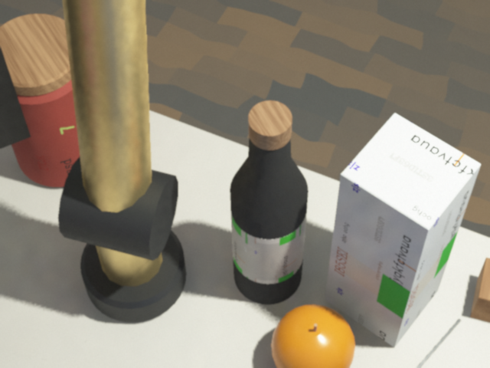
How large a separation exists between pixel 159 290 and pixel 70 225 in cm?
11.4

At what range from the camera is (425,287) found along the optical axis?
796 mm

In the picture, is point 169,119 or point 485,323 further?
point 169,119

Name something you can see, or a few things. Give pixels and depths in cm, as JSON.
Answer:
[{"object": "jar", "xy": [42, 96], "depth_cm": 81.2}, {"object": "box", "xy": [396, 226], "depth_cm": 69.3}]

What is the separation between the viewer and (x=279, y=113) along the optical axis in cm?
68.3

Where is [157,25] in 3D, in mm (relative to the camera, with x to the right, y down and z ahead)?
(-186, -336, 2119)

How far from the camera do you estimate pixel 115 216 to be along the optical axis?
73.9cm

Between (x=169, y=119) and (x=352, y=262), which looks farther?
(x=169, y=119)

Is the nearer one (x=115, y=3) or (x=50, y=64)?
(x=115, y=3)

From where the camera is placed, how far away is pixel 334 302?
0.85 m

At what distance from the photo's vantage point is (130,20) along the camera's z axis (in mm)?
617

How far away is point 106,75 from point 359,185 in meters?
0.19

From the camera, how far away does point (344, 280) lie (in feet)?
2.66

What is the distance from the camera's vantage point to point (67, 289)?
0.87 metres

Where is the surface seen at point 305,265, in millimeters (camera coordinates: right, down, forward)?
(54, 72, 880)

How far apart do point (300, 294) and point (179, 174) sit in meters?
0.17

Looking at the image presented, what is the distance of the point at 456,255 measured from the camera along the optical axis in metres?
0.88

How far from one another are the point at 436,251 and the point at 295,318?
12.6cm
